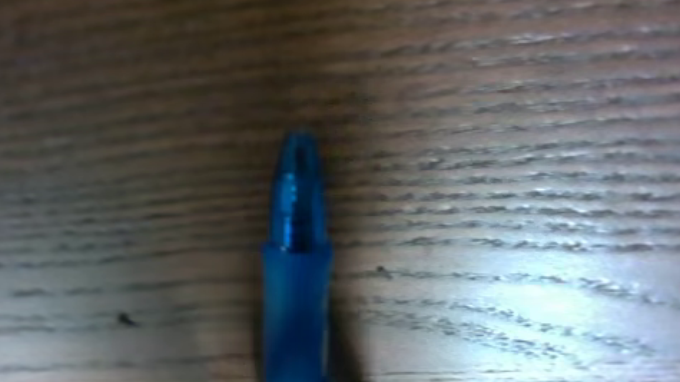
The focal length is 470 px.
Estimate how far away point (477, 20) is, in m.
0.064
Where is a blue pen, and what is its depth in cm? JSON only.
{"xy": [297, 249], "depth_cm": 7.1}
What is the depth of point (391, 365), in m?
0.092
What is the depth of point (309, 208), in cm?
6.9
